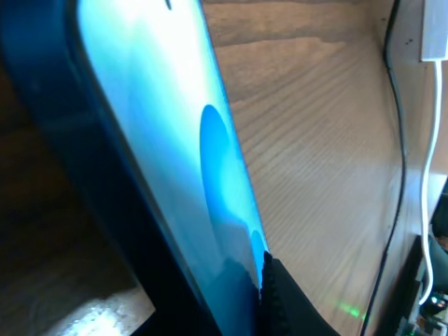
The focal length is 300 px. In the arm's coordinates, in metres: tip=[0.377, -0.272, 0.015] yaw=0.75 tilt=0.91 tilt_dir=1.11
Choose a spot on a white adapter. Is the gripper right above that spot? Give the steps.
White adapter: pixel (434, 49)
Where the gripper would land: (184, 253)
Error right in the image ≈ 0.326 m
Error up in the image ≈ 0.123 m
Image right, in the arm's axes = (cos(yaw), sin(yaw)) = (cos(0.75), sin(0.75)) = (0.732, 0.682)
Image up, in the arm's axes = (-sin(yaw), cos(yaw)) = (-0.682, 0.732)
Move = error right × image right + error up × image up = 0.326 × (0.732, 0.682) + 0.123 × (-0.682, 0.732) = (0.155, 0.312) m
Target = tip + move = (0.377, -0.272) + (0.155, 0.312) = (0.532, 0.040) m
Length of the move = √(0.155² + 0.312²) = 0.348 m
Lined up (within 0.02 m)? 0.348 ≥ 0.02, so no
